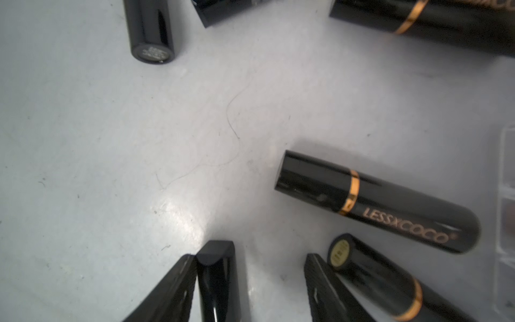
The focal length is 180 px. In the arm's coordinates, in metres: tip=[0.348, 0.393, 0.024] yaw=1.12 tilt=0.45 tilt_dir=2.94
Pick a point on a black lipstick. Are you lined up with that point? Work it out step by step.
Black lipstick: at (219, 275)
Spot straight below the gripper: (251, 259)
Offset right in the picture ~ -0.014 m
Offset up in the picture ~ 0.001 m
Picture right, in the arm's axes = (cos(yaw), sin(yaw)) = (cos(1.12), sin(1.12)) = (0.436, 0.900)
Picture up, in the arm's axes = (-sin(yaw), cos(yaw)) = (-0.900, 0.436)
Move = offset right * picture right + offset up * picture up = -0.014 * (0.436, 0.900) + 0.001 * (-0.900, 0.436) = (-0.007, -0.012) m
Target = tip + move = (0.348, 0.393) + (-0.007, -0.012) = (0.341, 0.381) m
Length of the move = sqrt((-0.007)**2 + (-0.012)**2) = 0.014 m
Lined up (within 0.02 m)? 0.014 < 0.02, so yes
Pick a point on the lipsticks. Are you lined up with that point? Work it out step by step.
Lipsticks: at (376, 203)
Spot straight below the gripper: (251, 259)
Offset right in the picture ~ 0.052 m
Offset up in the picture ~ 0.035 m
Picture right, in the arm's axes = (cos(yaw), sin(yaw)) = (cos(1.12), sin(1.12)) = (0.436, 0.900)
Picture up, in the arm's axes = (-sin(yaw), cos(yaw)) = (-0.900, 0.436)
Move = offset right * picture right + offset up * picture up = 0.052 * (0.436, 0.900) + 0.035 * (-0.900, 0.436) = (-0.009, 0.062) m
Target = tip + move = (0.348, 0.393) + (-0.009, 0.062) = (0.339, 0.455) m
Length of the move = sqrt((-0.009)**2 + 0.062**2) = 0.063 m
Lined up (within 0.02 m)? 0.063 >= 0.02, so no
